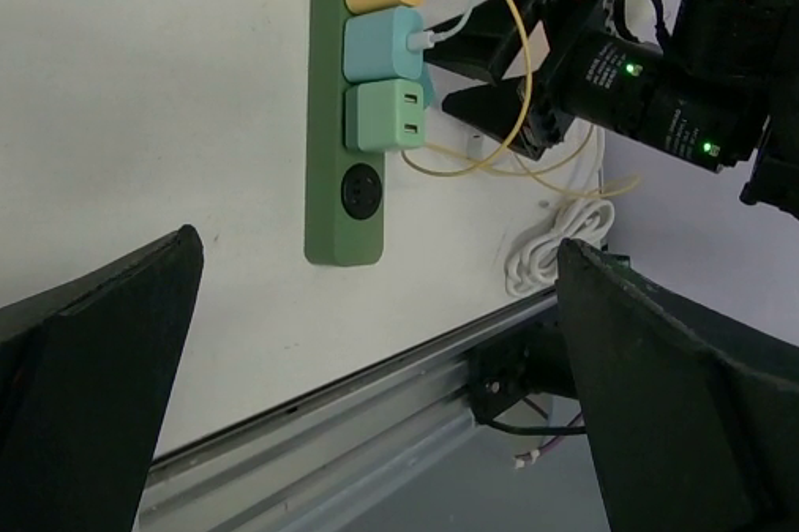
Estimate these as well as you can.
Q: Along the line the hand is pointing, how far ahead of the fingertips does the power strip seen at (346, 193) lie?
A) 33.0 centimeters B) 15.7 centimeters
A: B
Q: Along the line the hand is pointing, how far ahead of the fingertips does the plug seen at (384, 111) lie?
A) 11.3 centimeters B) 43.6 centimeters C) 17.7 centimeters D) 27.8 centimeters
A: C
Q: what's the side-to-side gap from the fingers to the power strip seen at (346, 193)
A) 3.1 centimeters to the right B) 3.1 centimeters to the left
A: B
